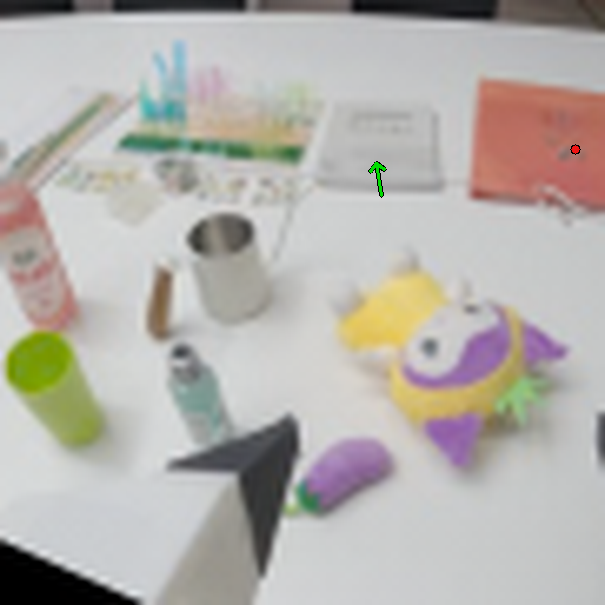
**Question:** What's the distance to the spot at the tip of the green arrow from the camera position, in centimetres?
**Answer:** 79.1 cm

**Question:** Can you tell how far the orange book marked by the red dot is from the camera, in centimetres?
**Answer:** 79.1 cm

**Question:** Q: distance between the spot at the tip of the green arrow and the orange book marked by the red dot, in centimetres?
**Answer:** 31.3 cm

